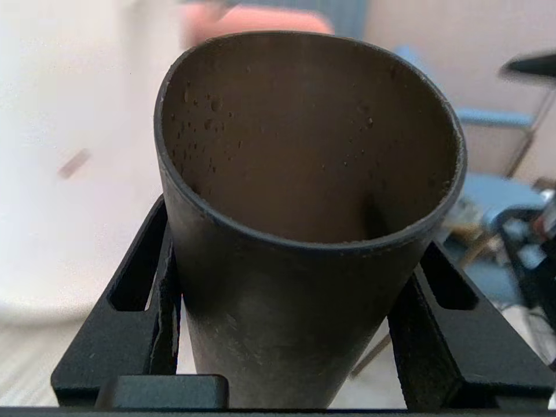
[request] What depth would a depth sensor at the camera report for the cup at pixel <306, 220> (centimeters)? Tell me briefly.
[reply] In camera coordinates, the cup at pixel <306, 220> has a depth of 15.3 centimetres.
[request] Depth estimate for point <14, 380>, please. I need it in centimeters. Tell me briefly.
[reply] Point <14, 380> is at a depth of 24.2 centimetres.
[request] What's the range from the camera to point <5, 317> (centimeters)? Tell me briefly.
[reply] Point <5, 317> lies at roughly 28.2 centimetres from the camera.
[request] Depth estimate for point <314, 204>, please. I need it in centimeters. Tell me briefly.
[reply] The camera sees point <314, 204> at a depth of 14.2 centimetres.
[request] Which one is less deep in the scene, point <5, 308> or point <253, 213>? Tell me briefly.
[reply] Out of point <5, 308> and point <253, 213>, closest to the camera is point <253, 213>.
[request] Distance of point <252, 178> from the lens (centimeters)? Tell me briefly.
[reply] Seen from the camera, point <252, 178> lies at a depth of 13.7 centimetres.
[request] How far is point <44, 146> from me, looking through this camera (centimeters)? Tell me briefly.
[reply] Point <44, 146> has a depth from the camera of 20.6 centimetres.
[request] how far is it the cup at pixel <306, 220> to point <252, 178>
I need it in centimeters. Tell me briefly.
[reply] Point <252, 178> lies at a distance from the cup at pixel <306, 220> of about 3.0 centimetres.
